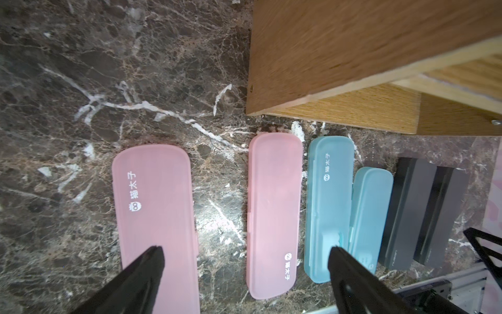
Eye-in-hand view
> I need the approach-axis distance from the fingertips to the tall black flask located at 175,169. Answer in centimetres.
no tall black flask visible
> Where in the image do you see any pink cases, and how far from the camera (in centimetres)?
274,212, 23.7 cm
